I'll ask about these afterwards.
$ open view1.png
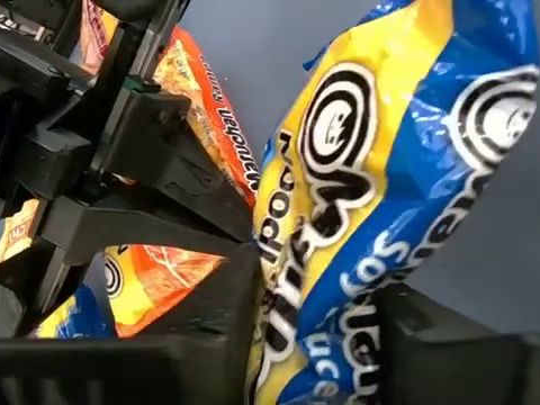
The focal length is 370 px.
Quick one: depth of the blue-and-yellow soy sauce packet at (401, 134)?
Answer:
The depth of the blue-and-yellow soy sauce packet at (401, 134) is 7.1 cm.
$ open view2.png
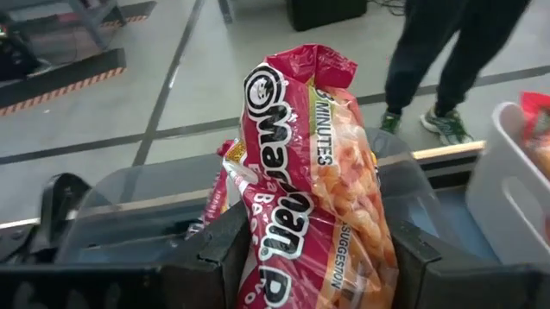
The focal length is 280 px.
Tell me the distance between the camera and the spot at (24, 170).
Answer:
The spot at (24, 170) lies at roughly 158.5 cm from the camera.
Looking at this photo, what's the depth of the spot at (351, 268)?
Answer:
The depth of the spot at (351, 268) is 6.6 cm.
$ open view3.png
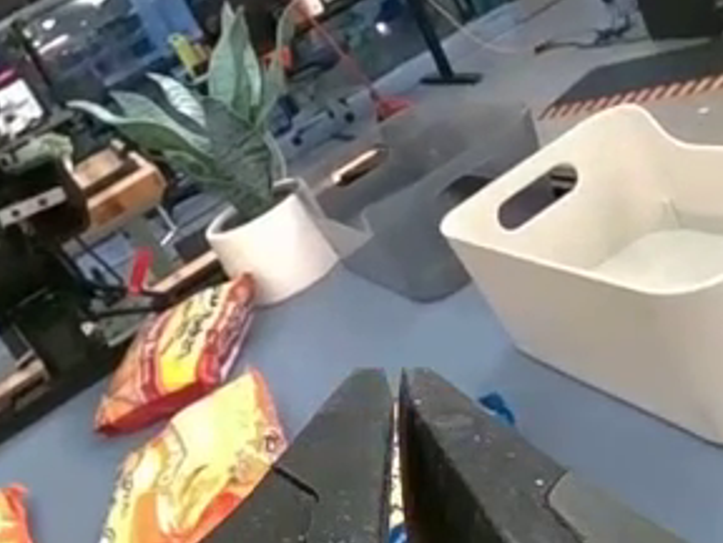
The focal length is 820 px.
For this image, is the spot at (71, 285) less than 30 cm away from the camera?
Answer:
No.
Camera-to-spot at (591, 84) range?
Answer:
The range from the camera to the spot at (591, 84) is 348.5 cm.
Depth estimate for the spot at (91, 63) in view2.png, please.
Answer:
The distance between the lens and the spot at (91, 63) in view2.png is 235.0 cm.
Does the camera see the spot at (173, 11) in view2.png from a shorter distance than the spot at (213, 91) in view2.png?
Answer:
No.
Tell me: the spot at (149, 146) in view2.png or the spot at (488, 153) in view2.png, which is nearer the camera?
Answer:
Out of the spot at (149, 146) in view2.png and the spot at (488, 153) in view2.png, closest to the camera is the spot at (488, 153) in view2.png.
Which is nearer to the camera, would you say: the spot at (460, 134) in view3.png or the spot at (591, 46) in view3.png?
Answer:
The spot at (460, 134) in view3.png and the spot at (591, 46) in view3.png differ in depth, and the closer of them is the spot at (460, 134) in view3.png.
